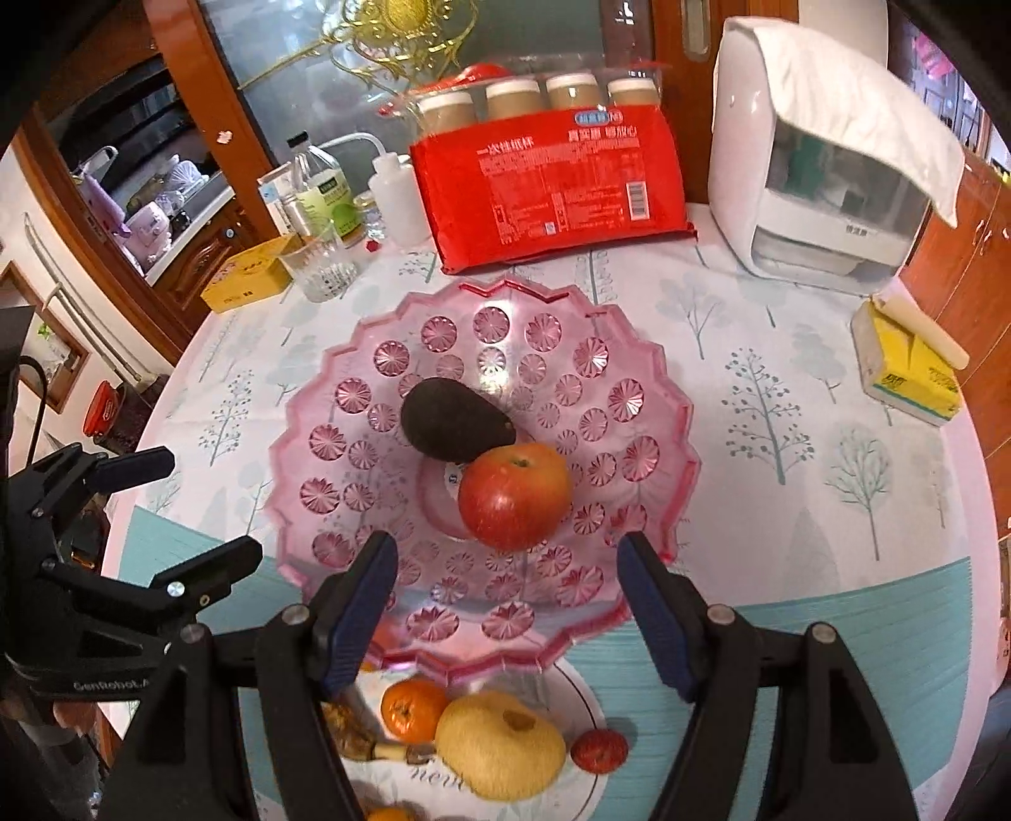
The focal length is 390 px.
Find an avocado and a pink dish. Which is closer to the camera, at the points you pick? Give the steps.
Avocado: pixel (452, 420), depth ≈ 25.4 cm
Pink dish: pixel (354, 354), depth ≈ 28.6 cm
Comparison: 25.4 < 28.6
Answer: avocado
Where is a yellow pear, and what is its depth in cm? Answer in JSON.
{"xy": [499, 752], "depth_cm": 14.0}
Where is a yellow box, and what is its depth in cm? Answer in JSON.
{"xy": [249, 275], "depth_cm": 44.1}
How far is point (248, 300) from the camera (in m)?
0.479
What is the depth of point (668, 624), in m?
0.070
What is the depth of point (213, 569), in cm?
10.8
